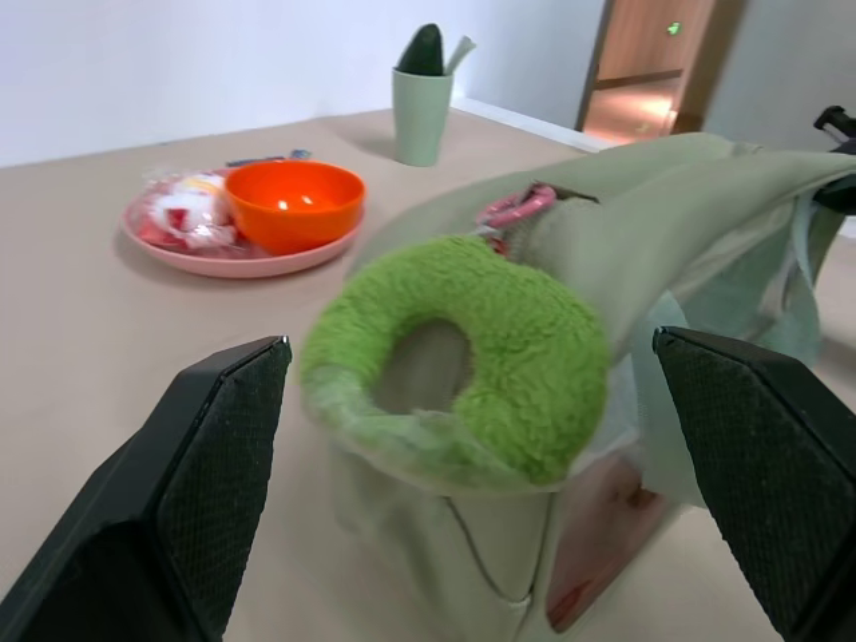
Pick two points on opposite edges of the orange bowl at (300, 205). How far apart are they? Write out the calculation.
Real span ≈ 9.7 cm
Edges: (233, 211), (361, 201)
Span in the image = √((361 − 233)² + (211 − 201)²) = 128 px
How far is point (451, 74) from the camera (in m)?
0.62
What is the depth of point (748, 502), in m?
0.07
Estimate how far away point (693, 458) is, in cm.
9.0
